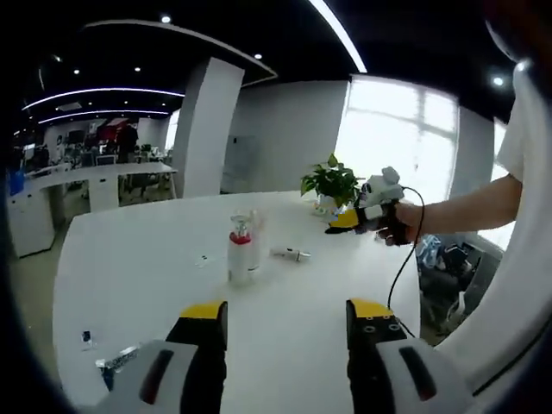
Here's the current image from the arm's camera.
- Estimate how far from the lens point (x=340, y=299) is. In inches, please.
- 16.3 in or so.
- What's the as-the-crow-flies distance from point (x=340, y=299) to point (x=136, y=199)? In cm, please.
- They're about 329.4 cm apart.
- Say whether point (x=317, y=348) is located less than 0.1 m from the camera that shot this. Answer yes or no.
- no
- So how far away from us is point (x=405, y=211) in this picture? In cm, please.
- I'd say 29.5 cm.
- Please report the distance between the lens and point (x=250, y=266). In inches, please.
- 15.5 in or so.
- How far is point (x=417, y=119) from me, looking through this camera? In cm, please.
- About 167.1 cm.
